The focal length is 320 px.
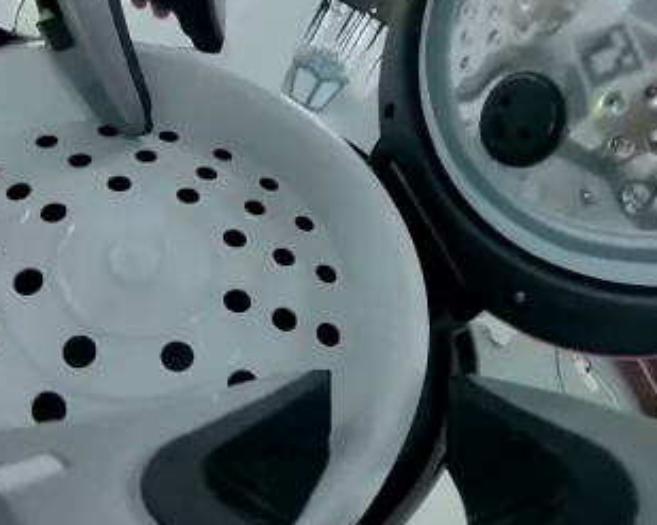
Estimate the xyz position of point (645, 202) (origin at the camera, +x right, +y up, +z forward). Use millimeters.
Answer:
(114, 18, 81)

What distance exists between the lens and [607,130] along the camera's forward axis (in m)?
0.09

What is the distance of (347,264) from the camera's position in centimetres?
15.8

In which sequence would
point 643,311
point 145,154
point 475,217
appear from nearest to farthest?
point 643,311, point 475,217, point 145,154

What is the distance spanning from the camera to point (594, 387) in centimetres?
126.2

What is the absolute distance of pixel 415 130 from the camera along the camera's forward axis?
0.564 feet

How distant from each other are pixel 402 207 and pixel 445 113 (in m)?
0.06

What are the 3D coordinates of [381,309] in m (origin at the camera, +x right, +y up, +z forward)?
(0.023, -0.021, 0.140)

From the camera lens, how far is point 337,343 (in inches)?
5.79

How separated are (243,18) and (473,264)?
114.3 cm

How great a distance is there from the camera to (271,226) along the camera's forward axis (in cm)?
17.5

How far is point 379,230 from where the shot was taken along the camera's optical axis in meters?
0.15

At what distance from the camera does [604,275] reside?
0.09 metres

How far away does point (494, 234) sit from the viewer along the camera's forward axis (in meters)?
0.14

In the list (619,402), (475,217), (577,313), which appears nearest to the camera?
(577,313)

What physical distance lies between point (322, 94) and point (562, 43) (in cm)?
31.0

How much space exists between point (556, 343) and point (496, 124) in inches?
4.20

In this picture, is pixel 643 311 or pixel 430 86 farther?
pixel 430 86

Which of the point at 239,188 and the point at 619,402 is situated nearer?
the point at 239,188

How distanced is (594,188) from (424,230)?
9.0 cm

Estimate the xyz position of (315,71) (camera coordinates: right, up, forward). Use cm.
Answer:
(-2.2, 22.2, 33.8)

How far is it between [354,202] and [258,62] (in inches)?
44.14

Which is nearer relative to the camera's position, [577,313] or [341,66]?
[577,313]
